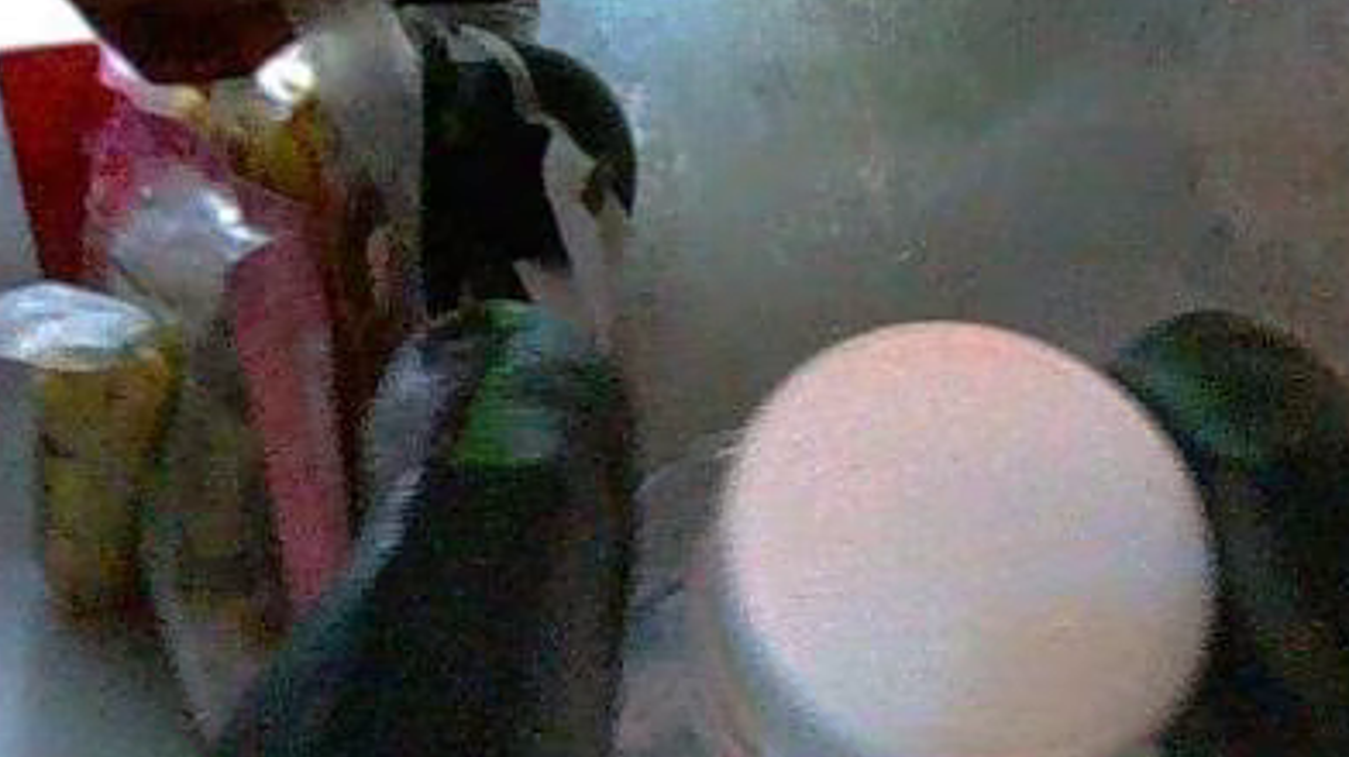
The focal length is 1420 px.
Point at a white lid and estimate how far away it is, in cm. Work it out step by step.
Pixel: (954, 569)
Endpoints: (751, 741), (1143, 410)
Span in the image = sqrt((1143 - 751)**2 + (741 - 410)**2) = 513 px
True span ~ 3.0 cm
Depth = focal length * true span / span in the image = 1420 * 3.0 / 513 = 8.3 cm
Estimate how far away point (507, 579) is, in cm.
7.0
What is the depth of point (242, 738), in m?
0.07
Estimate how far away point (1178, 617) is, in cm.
7.7
